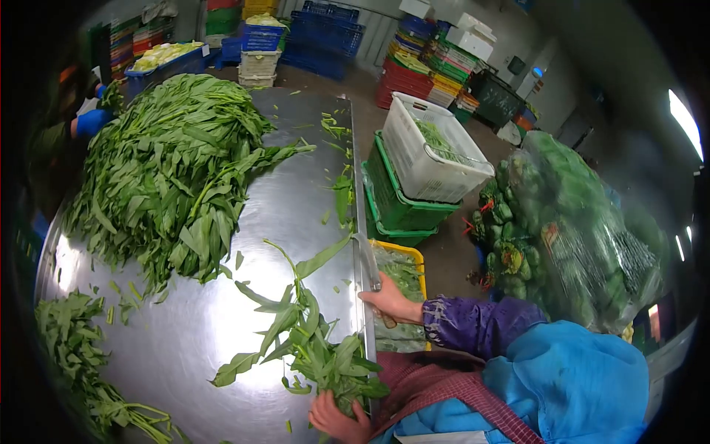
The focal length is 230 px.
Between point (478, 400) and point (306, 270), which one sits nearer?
point (478, 400)

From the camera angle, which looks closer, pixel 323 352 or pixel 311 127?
pixel 323 352

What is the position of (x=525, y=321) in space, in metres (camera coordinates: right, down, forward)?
(0.235, 0.137, 0.244)

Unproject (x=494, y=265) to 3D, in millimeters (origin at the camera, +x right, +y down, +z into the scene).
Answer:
(937, 276, 1408)

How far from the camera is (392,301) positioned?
1.312 ft

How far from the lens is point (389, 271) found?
1129mm

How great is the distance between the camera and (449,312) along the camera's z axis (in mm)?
331

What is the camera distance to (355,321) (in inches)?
17.74

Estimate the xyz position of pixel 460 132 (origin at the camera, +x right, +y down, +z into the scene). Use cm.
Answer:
(54.9, -52.0, 111.0)

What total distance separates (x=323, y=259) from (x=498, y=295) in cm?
141.3

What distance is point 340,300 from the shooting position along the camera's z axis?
1.541 feet

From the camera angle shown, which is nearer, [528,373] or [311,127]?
[528,373]

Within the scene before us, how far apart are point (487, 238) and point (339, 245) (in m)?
1.45

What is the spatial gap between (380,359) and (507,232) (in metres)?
1.20

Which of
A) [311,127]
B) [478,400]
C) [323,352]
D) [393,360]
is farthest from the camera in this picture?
[311,127]

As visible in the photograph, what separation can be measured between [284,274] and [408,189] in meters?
0.75

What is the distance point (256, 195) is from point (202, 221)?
0.591ft

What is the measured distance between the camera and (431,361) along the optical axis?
0.46 m

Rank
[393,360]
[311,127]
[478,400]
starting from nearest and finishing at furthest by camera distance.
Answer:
[478,400] < [393,360] < [311,127]

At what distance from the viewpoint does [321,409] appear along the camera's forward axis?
0.979 ft

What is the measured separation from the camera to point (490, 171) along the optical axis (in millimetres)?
940

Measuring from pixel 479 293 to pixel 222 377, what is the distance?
5.509 ft

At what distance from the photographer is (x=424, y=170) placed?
94.1cm
